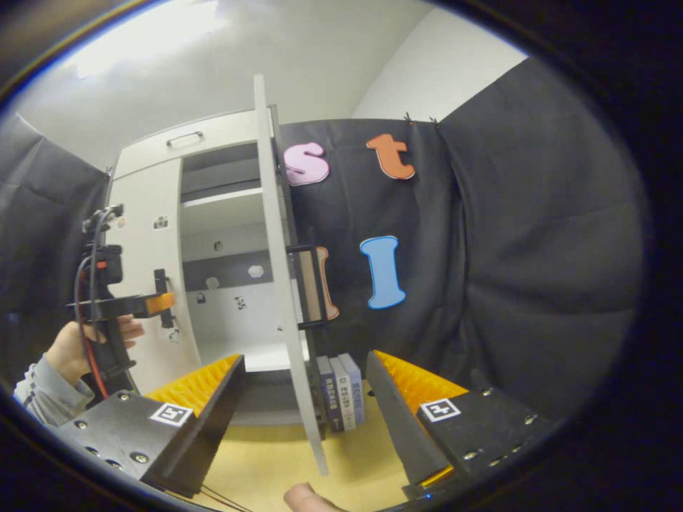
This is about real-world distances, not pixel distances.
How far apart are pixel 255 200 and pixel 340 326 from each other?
2.049 feet

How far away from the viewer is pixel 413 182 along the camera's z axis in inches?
39.46

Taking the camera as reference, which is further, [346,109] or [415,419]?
[346,109]

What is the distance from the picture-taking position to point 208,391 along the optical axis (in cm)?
8.1

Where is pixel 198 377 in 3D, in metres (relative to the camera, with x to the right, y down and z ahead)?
(-0.077, 0.079, 0.092)

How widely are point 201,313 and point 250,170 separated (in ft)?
2.08

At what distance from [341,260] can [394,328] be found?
1.320 feet

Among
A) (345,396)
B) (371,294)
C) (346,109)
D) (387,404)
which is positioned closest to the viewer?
(387,404)

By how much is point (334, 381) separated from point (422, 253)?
68.4cm

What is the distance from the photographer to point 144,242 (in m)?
0.38

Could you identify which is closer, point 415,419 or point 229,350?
point 415,419

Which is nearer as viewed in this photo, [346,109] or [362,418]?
[362,418]

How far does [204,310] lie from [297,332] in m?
0.71

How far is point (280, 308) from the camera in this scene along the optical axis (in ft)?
0.71

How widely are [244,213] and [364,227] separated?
47.9 cm

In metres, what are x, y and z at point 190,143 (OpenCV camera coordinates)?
(-0.398, -0.364, 0.452)

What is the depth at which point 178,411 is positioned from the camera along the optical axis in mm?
52

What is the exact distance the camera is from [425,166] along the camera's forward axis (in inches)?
39.18

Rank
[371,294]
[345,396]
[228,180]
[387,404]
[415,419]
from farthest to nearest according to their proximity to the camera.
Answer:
[371,294]
[228,180]
[345,396]
[387,404]
[415,419]

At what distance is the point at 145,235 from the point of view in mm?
378

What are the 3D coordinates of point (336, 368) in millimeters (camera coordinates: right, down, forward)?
(-4, 362, 576)

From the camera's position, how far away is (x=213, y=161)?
1.841 ft

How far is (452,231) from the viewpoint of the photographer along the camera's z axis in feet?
3.16
